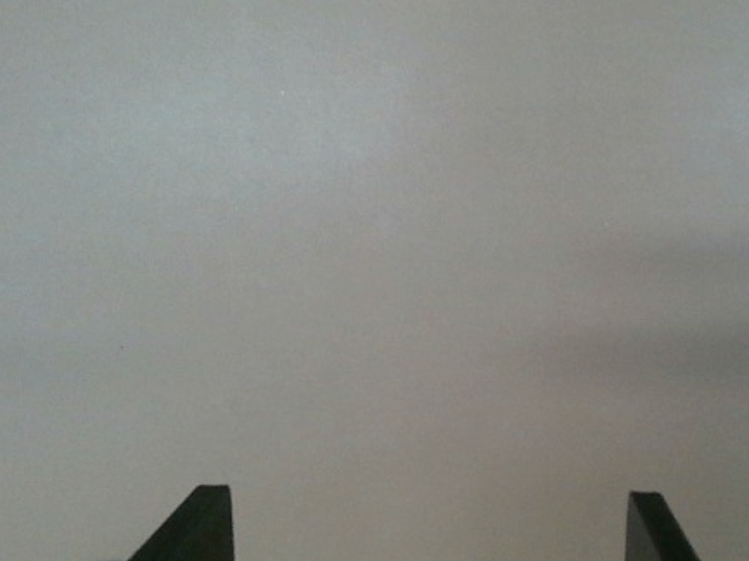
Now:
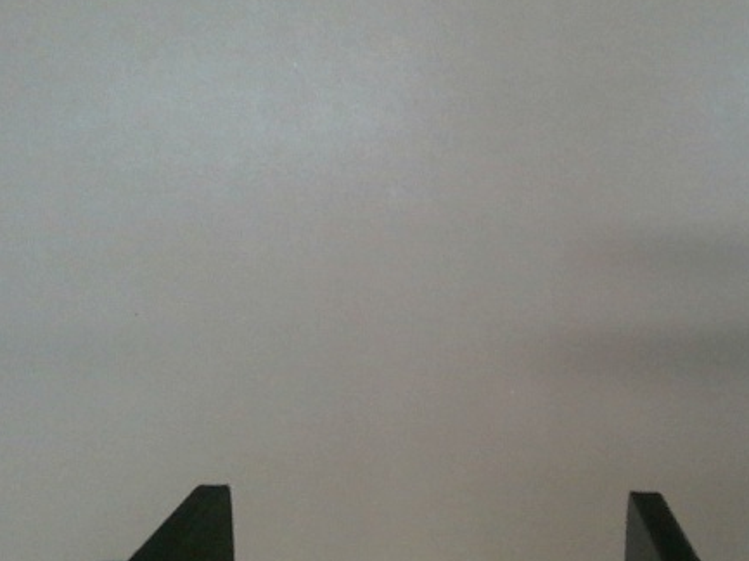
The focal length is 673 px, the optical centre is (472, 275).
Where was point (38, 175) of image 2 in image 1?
[21, 207]
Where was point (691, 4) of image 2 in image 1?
[683, 29]
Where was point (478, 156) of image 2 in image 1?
[469, 185]
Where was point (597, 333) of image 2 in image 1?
[592, 363]
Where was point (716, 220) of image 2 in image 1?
[713, 248]
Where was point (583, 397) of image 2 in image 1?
[579, 428]
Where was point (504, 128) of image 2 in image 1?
[495, 156]
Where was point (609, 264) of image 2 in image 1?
[604, 293]
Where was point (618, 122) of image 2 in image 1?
[611, 149]
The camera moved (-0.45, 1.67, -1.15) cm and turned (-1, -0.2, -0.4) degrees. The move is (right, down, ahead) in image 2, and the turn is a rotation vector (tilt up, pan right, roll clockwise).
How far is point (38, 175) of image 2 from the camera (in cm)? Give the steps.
Same point in image 1: (21, 207)
Lens distortion: small
Without the rotation = (21, 207) rotated by (1, 0.2, 0.4) degrees = (24, 192)
Disparity in y = 192 - 175 = 17 px
Pixels from centre = 192 - 275 = -83 px
Depth = (focal length * move down - pixels from centre * move ahead) / disparity = (673 * 1.67 - (-83) * (-1.15)) / 17 = (1123.91 - 95.45) / 17 = 1028.46 / 17 = 60.5 cm
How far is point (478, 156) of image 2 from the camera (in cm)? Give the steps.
Same point in image 1: (469, 185)
Lens distortion: small
Without the rotation = (469, 185) rotated by (1, 0.2, 0.4) degrees = (472, 173)
Disparity in y = 173 - 156 = 17 px
Pixels from centre = 173 - 275 = -102 px
Depth = (focal length * move down - pixels from centre * move ahead) / disparity = (673 * 1.67 - (-102) * (-1.15)) / 17 = (1123.91 - 117.3) / 17 = 1006.61 / 17 = 59.2 cm
